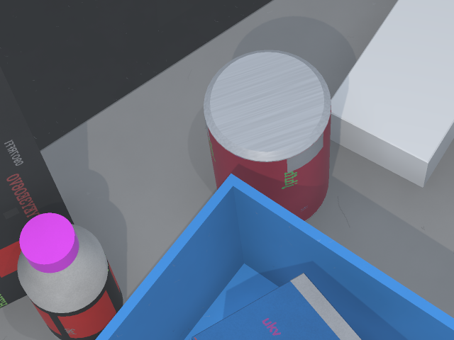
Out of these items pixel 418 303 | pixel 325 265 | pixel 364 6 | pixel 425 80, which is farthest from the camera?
pixel 364 6

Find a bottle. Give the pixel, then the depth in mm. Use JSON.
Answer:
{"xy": [67, 278], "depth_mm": 634}

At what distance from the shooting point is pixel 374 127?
2.415 ft

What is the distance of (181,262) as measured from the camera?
631 millimetres

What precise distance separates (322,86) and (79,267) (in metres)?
0.17

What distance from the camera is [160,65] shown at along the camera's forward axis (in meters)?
1.62

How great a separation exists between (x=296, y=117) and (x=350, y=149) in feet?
0.39

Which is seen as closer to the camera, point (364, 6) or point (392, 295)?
point (392, 295)

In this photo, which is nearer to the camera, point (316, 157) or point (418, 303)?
point (418, 303)

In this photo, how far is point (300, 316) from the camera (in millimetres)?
596

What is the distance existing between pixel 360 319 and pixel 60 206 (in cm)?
18.6

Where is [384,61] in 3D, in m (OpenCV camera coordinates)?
(0.103, -0.071, 0.756)

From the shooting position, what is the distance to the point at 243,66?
26.70 inches

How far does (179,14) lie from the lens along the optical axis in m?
1.65

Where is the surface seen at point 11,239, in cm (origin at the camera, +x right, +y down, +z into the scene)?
(-12.5, 4.0, 67.0)

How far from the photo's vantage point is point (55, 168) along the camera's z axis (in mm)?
781

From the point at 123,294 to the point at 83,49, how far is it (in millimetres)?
942

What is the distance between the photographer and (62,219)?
626 millimetres
